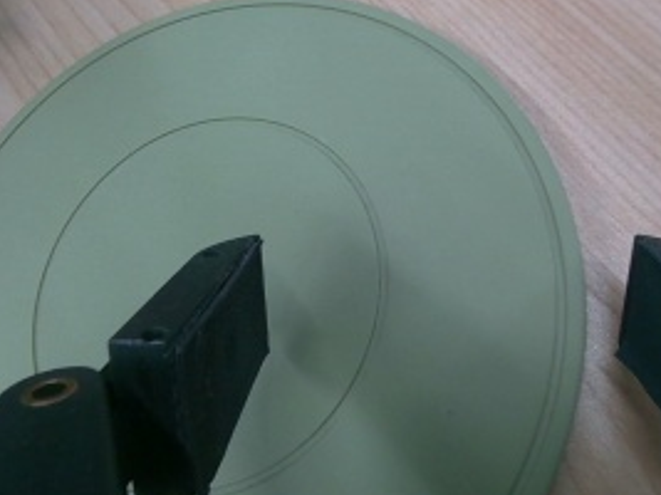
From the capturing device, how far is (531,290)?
0.349 ft

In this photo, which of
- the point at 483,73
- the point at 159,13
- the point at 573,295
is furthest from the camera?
the point at 159,13

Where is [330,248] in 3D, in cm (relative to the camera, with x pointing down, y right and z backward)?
(0.0, 0.1, -12.0)

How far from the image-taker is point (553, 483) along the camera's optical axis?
10.2 centimetres

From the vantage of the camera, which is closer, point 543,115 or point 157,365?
point 157,365

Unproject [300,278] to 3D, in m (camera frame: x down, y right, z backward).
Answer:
(0.007, -0.006, -0.120)

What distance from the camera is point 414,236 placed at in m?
0.116

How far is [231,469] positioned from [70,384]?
2.24 inches

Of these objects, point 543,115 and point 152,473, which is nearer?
point 152,473

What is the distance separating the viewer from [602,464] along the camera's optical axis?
0.329ft

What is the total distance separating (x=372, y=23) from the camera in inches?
5.31

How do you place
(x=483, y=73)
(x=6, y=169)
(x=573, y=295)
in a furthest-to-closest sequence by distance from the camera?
(x=6, y=169), (x=483, y=73), (x=573, y=295)

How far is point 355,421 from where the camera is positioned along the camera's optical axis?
0.110m

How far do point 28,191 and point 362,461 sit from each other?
109 mm

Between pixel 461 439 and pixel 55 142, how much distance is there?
0.123m

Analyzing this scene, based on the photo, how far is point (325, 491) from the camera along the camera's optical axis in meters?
0.108

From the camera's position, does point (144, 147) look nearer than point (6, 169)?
Yes

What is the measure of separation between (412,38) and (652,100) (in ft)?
0.196

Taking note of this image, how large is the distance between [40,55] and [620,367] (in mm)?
195

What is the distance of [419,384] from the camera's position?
10.8 centimetres

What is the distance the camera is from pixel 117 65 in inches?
5.58

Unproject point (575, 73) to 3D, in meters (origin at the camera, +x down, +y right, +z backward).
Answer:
(-0.043, 0.060, -0.124)

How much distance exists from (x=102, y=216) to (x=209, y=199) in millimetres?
31
